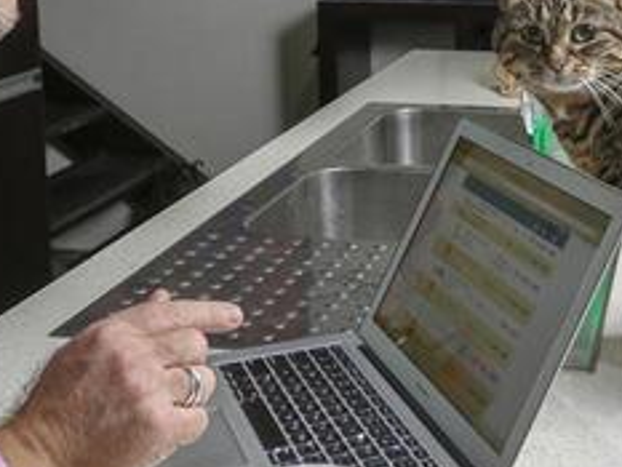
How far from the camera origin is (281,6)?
4.27m

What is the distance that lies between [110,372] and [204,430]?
115mm

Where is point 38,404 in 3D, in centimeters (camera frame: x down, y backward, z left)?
(12, -99, 20)

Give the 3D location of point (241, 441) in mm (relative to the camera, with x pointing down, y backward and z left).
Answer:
(170, -1138, 57)

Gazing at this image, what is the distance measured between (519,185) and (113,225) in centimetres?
342

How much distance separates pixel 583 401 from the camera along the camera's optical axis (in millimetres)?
1274

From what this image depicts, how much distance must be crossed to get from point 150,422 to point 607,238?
349mm

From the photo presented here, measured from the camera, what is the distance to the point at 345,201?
2218 mm

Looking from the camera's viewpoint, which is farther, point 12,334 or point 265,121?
point 265,121

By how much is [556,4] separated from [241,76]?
277 cm

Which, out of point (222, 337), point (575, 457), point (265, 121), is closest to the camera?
point (575, 457)

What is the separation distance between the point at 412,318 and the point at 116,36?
3299 millimetres

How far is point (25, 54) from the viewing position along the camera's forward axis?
3.65 meters

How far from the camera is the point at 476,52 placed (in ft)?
11.7

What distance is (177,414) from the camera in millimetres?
993

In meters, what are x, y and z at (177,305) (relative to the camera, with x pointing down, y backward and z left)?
(0.06, -1.13, 0.11)

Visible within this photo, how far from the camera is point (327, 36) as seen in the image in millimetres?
3894

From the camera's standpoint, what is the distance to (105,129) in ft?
14.6

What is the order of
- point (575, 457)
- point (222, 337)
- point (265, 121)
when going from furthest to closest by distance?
point (265, 121), point (222, 337), point (575, 457)

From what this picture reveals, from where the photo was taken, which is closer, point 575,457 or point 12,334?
point 575,457

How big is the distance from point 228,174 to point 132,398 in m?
1.16

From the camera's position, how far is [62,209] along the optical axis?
4007 millimetres
